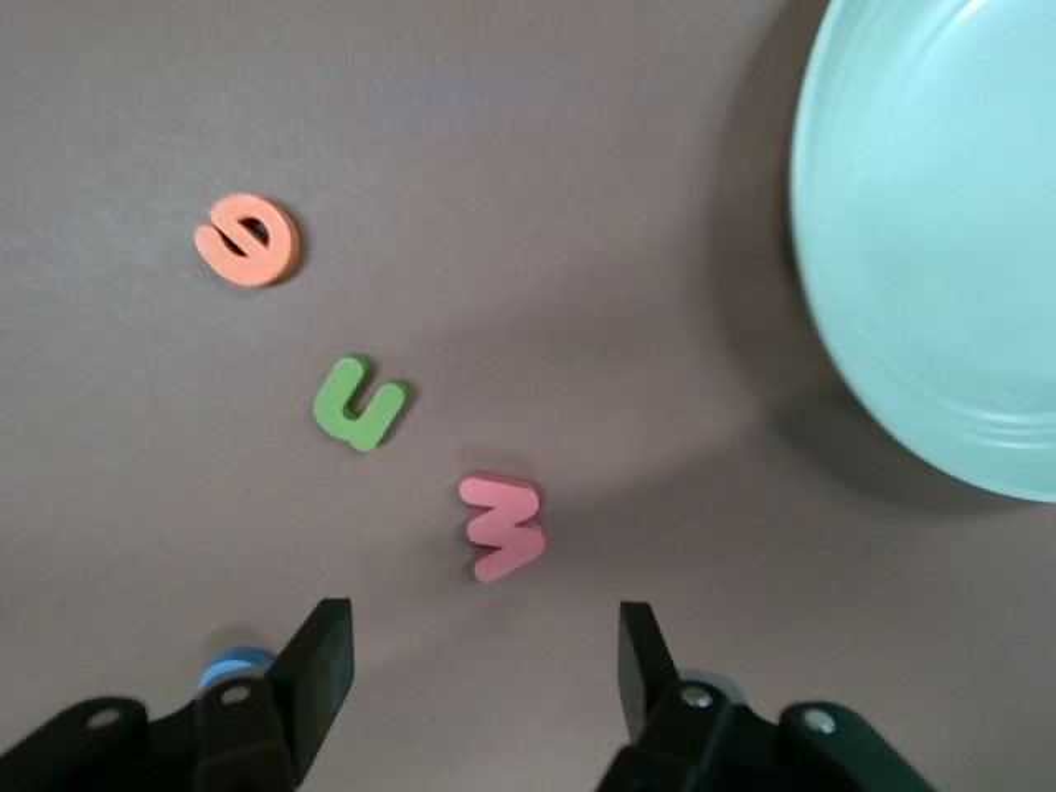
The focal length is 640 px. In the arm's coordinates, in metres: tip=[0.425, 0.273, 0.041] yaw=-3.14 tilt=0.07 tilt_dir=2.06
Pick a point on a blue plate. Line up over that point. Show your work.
Blue plate: at (926, 139)
Where the gripper would land: (493, 558)
Gap right in the picture ≈ 0.129 m
Gap up in the picture ≈ 0.129 m
Picture right, in the arm's axes = (cos(yaw), sin(yaw)) = (cos(-3.14), sin(-3.14)) = (-1.000, -0.002)
Picture up, in the arm's axes = (-sin(yaw), cos(yaw)) = (0.002, -1.000)
Move = gap right * picture right + gap up * picture up = 0.129 * (-1.000, -0.002) + 0.129 * (0.002, -1.000) = (-0.129, -0.129) m
New position = tip + move = (0.425, 0.273) + (-0.129, -0.129) = (0.296, 0.144) m
Distance to move = sqrt((-0.129)^2 + (-0.129)^2) = 0.182 m
Lined up to begin with (within 0.02 m)? 0.182 >= 0.02, so no
